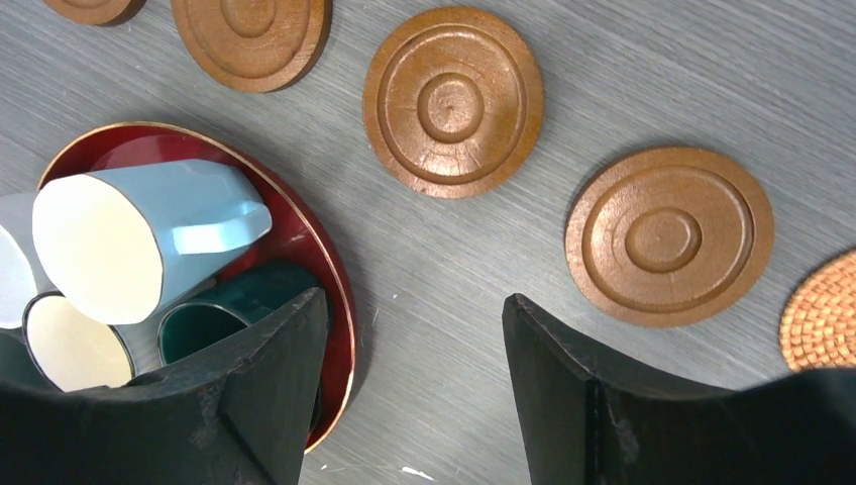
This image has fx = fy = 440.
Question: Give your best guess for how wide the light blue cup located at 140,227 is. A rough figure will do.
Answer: around 8 centimetres

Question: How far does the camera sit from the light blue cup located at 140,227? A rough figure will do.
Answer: around 21 centimetres

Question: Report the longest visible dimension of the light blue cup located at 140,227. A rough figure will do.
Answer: around 12 centimetres

